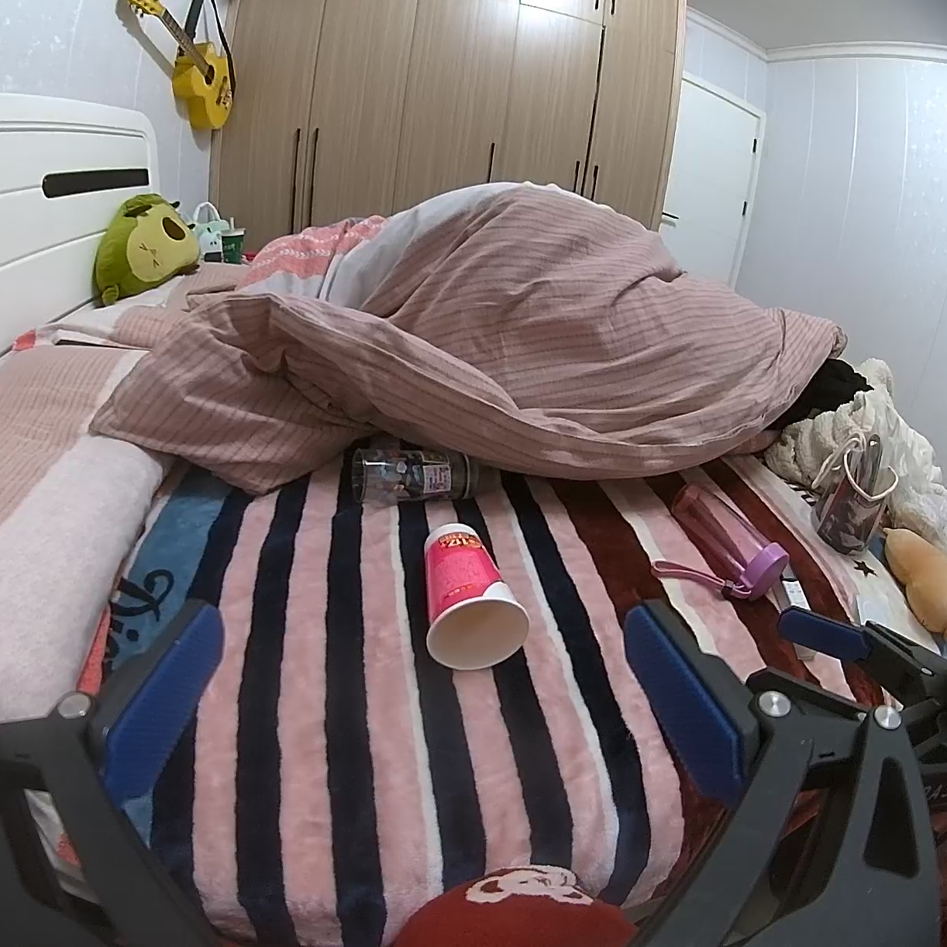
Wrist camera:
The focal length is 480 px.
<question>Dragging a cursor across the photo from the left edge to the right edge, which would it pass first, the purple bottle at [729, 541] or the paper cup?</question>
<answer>the paper cup</answer>
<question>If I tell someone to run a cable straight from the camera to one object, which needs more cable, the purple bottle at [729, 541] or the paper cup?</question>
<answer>the purple bottle</answer>
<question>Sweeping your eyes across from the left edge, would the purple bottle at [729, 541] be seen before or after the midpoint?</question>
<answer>after</answer>
